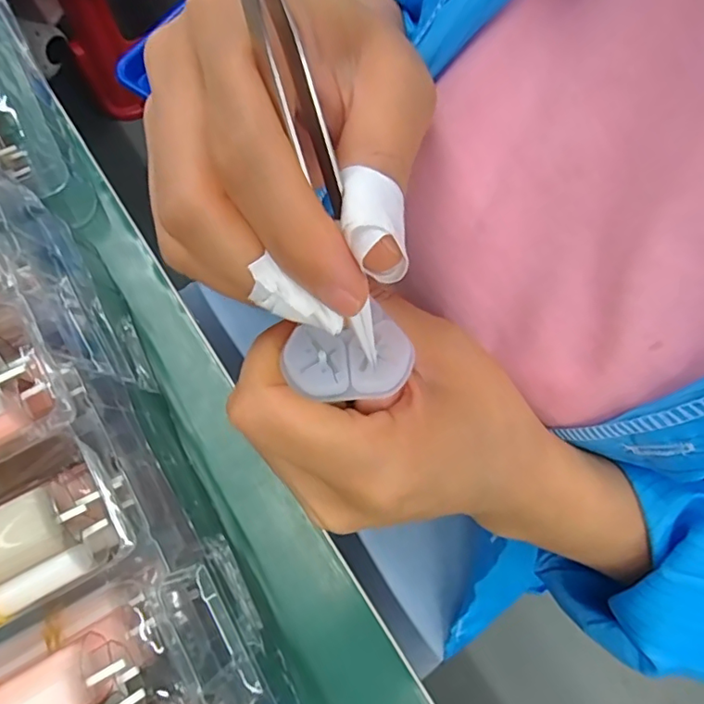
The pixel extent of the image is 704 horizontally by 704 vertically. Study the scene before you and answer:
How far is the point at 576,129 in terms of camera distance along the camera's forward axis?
17.1 cm

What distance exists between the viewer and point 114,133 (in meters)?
1.154

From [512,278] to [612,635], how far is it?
0.155 metres

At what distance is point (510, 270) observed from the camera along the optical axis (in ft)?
0.649

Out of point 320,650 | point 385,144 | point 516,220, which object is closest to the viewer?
point 385,144

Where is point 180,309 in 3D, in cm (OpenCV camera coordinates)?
(-9.2, -2.3, 29.1)

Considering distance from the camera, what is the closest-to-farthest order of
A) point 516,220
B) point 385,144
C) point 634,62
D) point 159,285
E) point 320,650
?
point 385,144 → point 634,62 → point 516,220 → point 320,650 → point 159,285

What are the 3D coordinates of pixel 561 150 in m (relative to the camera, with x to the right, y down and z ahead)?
(0.068, -0.065, 0.175)

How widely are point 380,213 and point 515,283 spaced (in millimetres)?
92

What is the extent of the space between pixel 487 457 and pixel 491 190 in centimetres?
9.3

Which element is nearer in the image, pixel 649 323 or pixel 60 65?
pixel 649 323

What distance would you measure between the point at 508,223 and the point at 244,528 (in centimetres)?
18.1

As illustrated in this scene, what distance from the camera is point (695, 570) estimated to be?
192 millimetres

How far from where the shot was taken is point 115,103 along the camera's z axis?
1.142m

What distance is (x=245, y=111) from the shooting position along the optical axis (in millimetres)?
113

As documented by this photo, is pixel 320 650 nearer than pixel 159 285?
Yes

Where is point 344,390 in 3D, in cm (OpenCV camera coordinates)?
(-0.2, 1.1, 15.1)

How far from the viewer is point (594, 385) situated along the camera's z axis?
18.6 centimetres

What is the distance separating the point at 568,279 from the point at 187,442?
194 millimetres

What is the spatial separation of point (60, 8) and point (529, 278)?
1.192 metres

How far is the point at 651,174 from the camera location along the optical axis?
15.7 cm

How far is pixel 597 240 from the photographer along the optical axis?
174 mm
